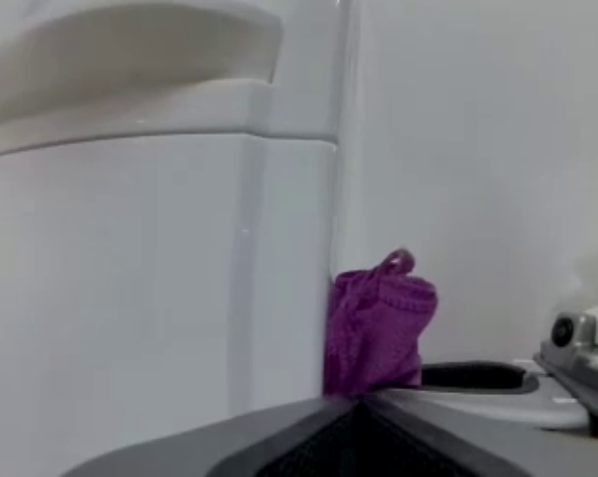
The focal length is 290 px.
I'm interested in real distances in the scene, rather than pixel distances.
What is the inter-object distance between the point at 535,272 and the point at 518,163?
0.171m

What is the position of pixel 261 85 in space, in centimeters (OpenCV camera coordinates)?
(-1.7, -6.4, 11.6)

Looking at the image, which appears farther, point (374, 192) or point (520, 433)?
point (374, 192)

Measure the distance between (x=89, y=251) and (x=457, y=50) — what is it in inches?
21.50

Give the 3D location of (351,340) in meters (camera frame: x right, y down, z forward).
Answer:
(0.021, 0.042, 0.113)

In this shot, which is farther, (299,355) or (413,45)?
(413,45)

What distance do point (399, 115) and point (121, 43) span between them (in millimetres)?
382

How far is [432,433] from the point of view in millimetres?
65

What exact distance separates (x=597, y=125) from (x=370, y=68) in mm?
425

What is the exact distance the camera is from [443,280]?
36.4cm

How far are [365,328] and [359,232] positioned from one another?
0.291 metres

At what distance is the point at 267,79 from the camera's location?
0.385ft

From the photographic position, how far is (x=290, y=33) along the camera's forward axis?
11.9cm

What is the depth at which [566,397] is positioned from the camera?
80 millimetres

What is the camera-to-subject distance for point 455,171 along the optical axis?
1.224ft

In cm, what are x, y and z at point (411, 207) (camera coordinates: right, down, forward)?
(15.6, -4.5, 38.4)

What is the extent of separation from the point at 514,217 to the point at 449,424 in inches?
15.59

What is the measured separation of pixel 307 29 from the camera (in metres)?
0.119

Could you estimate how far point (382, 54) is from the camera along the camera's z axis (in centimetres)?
41.1

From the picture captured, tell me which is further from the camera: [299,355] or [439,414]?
[299,355]

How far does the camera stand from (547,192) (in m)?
0.339

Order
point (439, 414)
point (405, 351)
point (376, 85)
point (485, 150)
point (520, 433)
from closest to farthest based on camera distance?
point (520, 433), point (439, 414), point (405, 351), point (485, 150), point (376, 85)

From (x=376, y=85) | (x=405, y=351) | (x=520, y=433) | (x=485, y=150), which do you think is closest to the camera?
(x=520, y=433)
